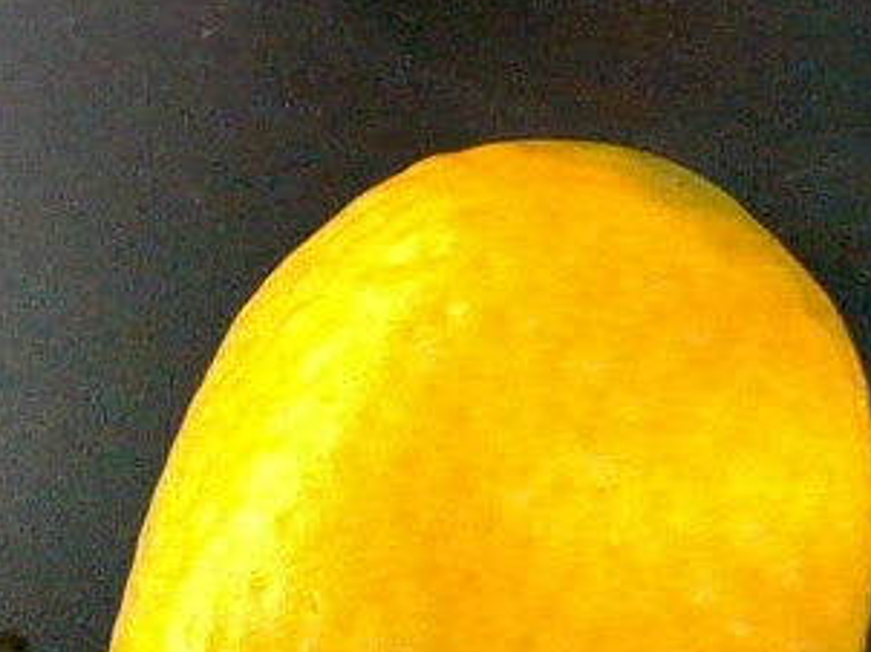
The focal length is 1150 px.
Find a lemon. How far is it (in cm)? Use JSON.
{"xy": [494, 641], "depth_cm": 6.8}
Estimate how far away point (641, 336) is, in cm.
7.3
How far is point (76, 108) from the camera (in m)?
0.14
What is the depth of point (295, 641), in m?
0.07
